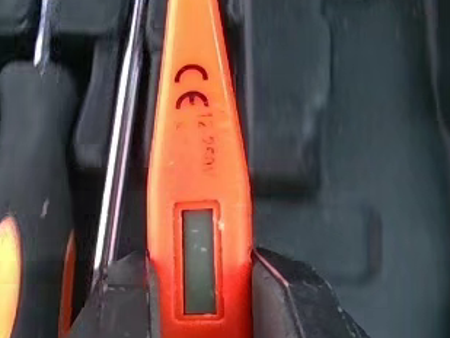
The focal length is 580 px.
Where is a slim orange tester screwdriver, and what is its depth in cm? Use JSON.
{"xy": [188, 254], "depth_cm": 9.4}
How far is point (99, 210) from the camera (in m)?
0.13
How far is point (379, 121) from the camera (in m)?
0.14
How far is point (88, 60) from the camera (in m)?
0.14
